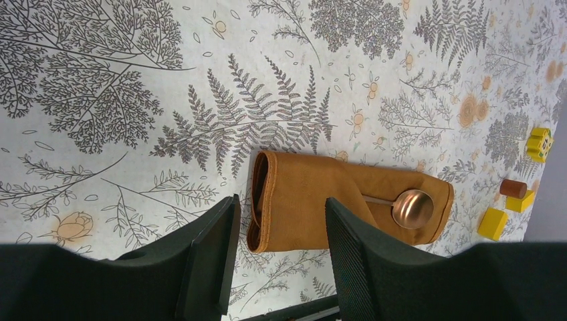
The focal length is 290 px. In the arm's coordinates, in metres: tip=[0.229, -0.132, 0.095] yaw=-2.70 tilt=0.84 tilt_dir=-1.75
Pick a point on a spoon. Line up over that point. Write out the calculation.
Spoon: pixel (412, 205)
Going straight down, the gripper lands at: (220, 166)
Offset right in the picture ≈ 0.218 m
Offset up in the picture ≈ -0.070 m
Picture right, in the arm's axes = (cos(yaw), sin(yaw)) = (cos(-2.70), sin(-2.70)) = (-0.904, -0.427)
Picture up, in the arm's axes = (-sin(yaw), cos(yaw)) = (0.427, -0.904)
Move = offset right · picture right + offset up · picture up = 0.218 · (-0.904, -0.427) + (-0.070) · (0.427, -0.904) = (-0.227, -0.030) m
Target = tip + move = (0.229, -0.132) + (-0.227, -0.030) = (0.002, -0.162) m
Length of the move = √((-0.227)² + (-0.030)²) = 0.229 m
Lined up already (within 0.02 m)? 0.229 ≥ 0.02, so no
